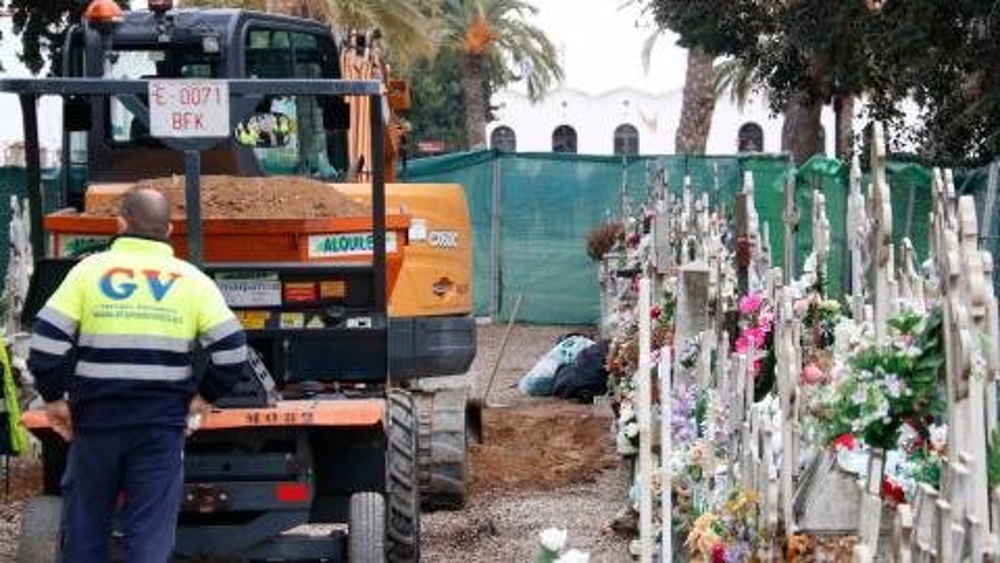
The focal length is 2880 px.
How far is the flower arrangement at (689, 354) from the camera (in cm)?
1525.0
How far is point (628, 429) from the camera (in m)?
16.72
